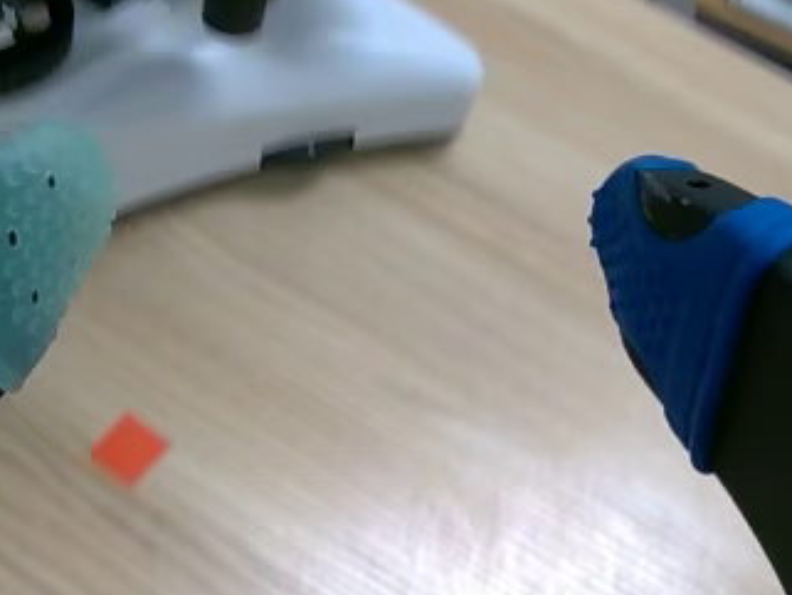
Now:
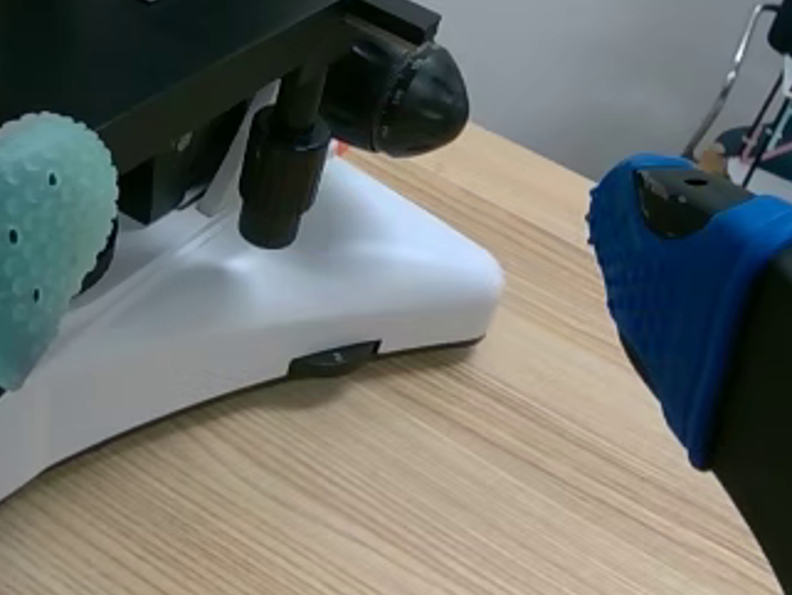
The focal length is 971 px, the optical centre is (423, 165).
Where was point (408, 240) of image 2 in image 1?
[383, 30]
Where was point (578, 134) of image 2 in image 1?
out of view
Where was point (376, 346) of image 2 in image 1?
[350, 140]
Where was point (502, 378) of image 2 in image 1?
[477, 170]
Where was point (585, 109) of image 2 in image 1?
out of view
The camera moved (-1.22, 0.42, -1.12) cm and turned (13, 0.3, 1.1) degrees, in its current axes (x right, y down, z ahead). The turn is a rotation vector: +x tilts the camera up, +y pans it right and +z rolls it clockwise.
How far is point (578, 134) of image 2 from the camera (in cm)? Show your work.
In image 1: out of view, so can't triangulate
Estimated depth ≈ 159.5 cm
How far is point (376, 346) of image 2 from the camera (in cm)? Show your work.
In image 1: (350, 140)
Lens distortion: small
Corrected for the turn = (350, 140) rotated by (-13, -0.3, -1.1) degrees = (345, 365)
Parallax in x = 345 − 376 = -31 px
Pixels from centre = 345 − 423 = -78 px
Depth = (focal length × move right − pixels from centre × move ahead) / parallax = (971 × (-1.22) − (-78) × (-1.12)) / (-31) = (-1184.62 − 87.36) / (-31) = -1271.98 / (-31) = 41.0 cm
